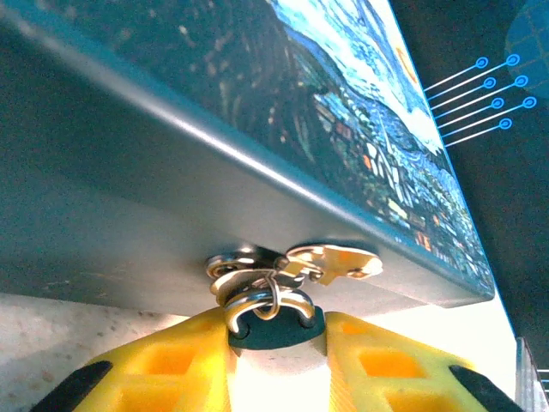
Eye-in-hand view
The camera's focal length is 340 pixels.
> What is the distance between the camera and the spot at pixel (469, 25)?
About 563 millimeters from the camera.
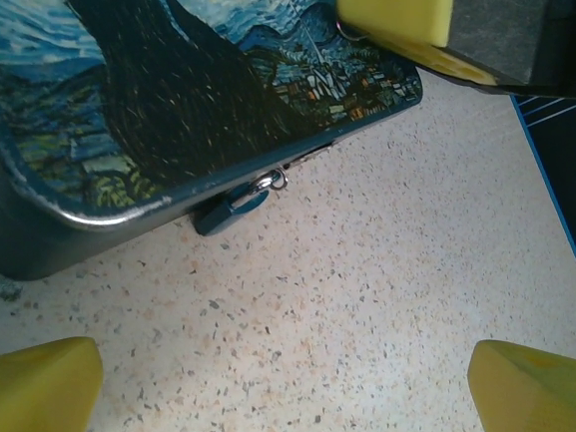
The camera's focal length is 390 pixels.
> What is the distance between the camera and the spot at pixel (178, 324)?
About 148 millimeters from the camera.
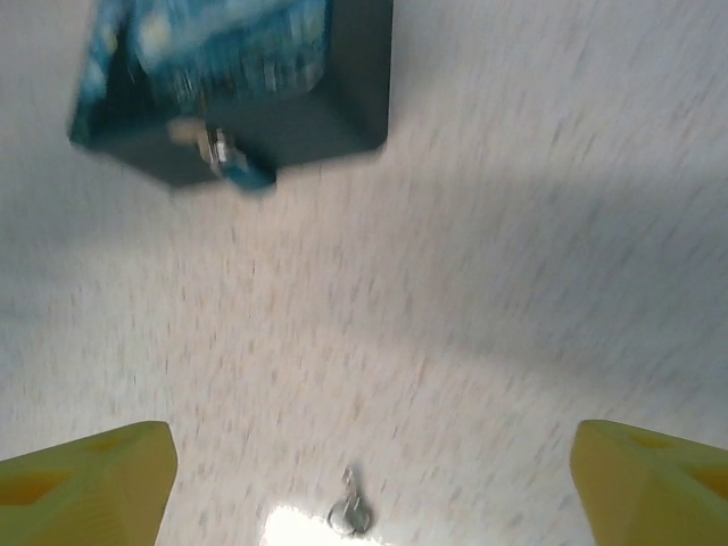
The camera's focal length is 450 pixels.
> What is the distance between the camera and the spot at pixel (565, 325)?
About 192 millimeters from the camera.
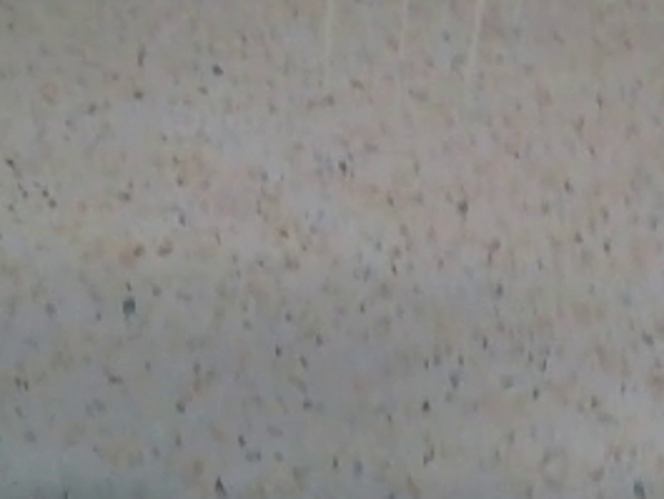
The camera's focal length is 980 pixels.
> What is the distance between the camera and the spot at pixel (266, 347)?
About 234 millimeters from the camera.
